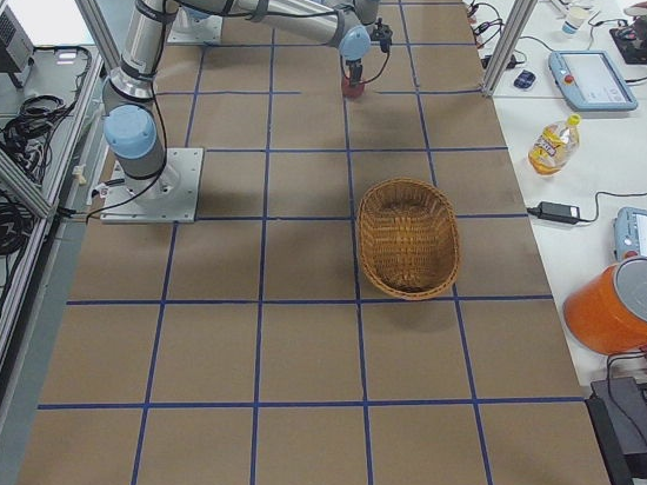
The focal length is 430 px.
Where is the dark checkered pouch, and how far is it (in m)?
(525, 79), 1.518 m
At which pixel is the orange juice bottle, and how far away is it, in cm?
(555, 146), 126.0 cm
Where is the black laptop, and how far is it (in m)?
(627, 432), 0.905 m
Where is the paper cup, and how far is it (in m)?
(571, 25), 1.652 m
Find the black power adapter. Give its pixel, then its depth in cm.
(565, 212), 125.5 cm
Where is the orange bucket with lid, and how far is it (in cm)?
(635, 304), 91.5 cm
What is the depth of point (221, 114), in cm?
136.8
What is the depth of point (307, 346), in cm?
100.6
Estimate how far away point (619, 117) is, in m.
1.458
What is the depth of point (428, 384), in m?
0.962
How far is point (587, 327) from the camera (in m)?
1.031
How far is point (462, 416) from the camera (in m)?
0.929
